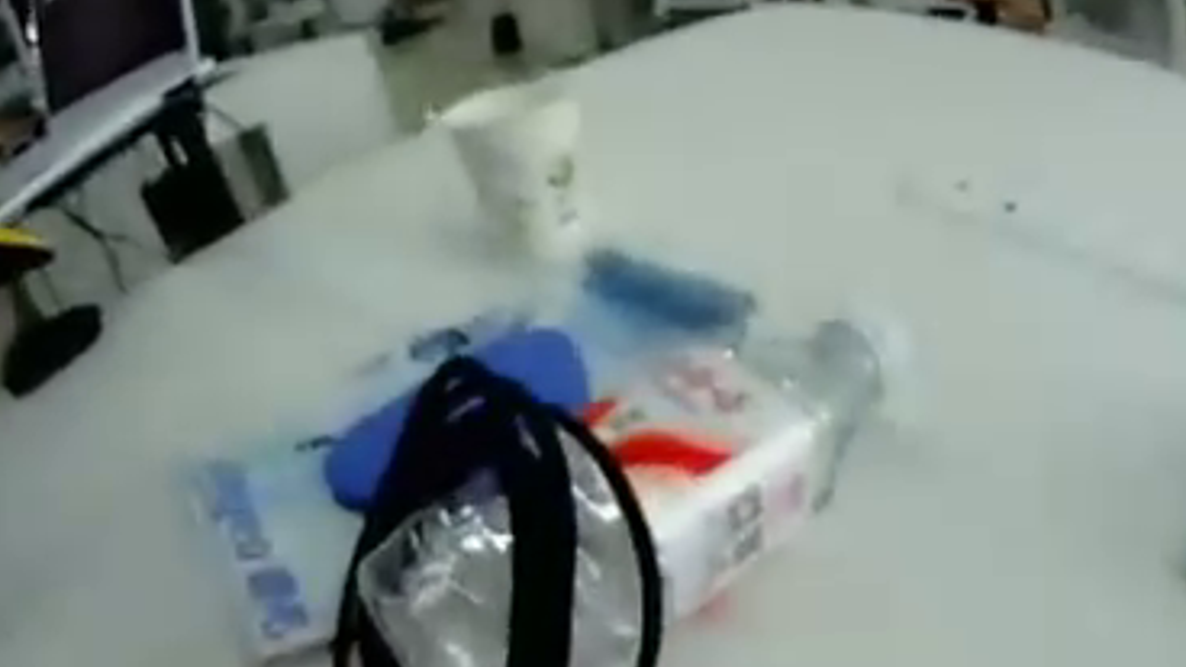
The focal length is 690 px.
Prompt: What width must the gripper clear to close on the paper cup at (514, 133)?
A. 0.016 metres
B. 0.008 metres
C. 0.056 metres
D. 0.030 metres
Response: C. 0.056 metres

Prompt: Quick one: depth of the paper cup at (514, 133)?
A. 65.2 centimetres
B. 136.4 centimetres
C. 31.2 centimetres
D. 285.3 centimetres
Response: C. 31.2 centimetres

